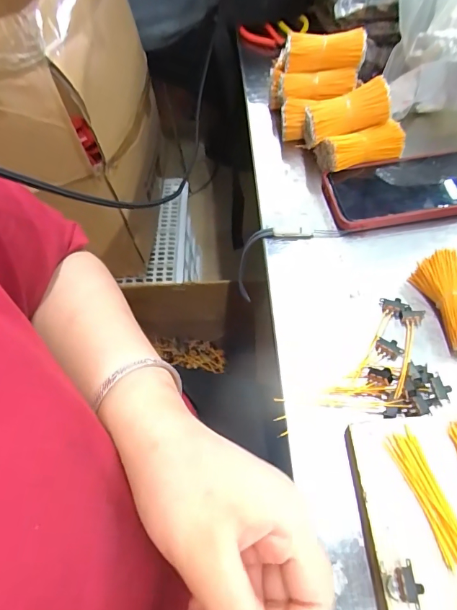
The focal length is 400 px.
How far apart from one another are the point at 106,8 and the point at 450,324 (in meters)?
0.704

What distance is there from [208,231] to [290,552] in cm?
138.2

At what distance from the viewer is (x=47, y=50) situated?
53.4cm

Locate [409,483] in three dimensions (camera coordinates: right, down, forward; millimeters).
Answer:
(110, 108, 244)

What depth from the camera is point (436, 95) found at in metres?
0.441

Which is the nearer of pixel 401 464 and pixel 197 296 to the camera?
pixel 401 464

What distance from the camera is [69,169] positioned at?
63.7 centimetres

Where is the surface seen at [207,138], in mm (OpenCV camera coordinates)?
(-67, -520, 1257)

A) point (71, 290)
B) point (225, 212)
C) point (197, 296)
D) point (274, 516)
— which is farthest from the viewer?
point (225, 212)

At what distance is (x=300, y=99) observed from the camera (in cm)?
43.9

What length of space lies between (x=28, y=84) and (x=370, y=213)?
1.576 feet

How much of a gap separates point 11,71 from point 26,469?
1.806ft

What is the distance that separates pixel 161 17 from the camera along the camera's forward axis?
0.942 metres

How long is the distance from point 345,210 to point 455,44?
0.206 metres

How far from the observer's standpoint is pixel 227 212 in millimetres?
1461

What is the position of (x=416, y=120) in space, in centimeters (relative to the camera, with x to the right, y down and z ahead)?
(22.2, -21.8, 47.5)

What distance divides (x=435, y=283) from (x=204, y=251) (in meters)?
1.265

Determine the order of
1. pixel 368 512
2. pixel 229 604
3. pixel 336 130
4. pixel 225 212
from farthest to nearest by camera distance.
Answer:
1. pixel 225 212
2. pixel 336 130
3. pixel 368 512
4. pixel 229 604

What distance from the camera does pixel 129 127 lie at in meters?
0.796

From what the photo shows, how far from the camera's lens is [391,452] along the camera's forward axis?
0.254 m

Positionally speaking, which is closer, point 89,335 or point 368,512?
point 368,512

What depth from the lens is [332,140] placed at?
399 mm

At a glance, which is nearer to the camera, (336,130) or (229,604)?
(229,604)
